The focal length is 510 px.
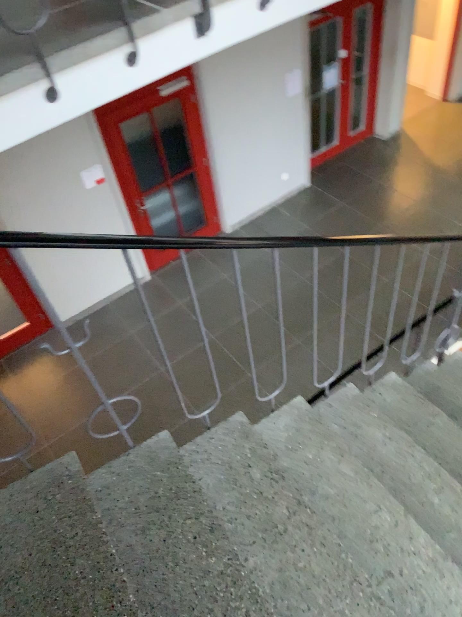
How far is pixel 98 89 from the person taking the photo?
1.65 metres

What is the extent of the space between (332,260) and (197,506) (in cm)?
91

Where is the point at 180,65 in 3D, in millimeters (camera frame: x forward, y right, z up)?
(1787, -173, 830)

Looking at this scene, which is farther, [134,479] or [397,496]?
[397,496]

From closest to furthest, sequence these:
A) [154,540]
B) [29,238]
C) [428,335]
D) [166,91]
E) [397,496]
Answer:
1. [29,238]
2. [154,540]
3. [166,91]
4. [397,496]
5. [428,335]

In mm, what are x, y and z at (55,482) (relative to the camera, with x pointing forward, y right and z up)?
(1498, -513, -528)

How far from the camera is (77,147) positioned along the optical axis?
4867mm

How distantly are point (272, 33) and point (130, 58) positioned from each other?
0.58 m

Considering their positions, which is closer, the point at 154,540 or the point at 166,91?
the point at 154,540

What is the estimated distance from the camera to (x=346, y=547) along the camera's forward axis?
167 centimetres

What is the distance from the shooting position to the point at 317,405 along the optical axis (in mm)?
2207

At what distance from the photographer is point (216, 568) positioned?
1.46 metres

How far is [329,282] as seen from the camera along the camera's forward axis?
1.80m

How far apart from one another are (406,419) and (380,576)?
34.1 inches

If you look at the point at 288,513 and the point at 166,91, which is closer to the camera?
the point at 288,513

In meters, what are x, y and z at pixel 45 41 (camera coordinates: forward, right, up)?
(1.54, -0.56, 0.79)

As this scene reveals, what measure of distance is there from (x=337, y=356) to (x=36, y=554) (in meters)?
1.27

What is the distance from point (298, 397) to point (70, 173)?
12.4 ft

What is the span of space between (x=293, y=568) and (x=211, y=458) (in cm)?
47

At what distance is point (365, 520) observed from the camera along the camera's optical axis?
178 centimetres

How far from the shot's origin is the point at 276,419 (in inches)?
81.3

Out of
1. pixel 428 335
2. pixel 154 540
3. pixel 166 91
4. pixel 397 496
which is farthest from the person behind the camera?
pixel 428 335

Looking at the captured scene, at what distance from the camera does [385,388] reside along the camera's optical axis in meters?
2.49
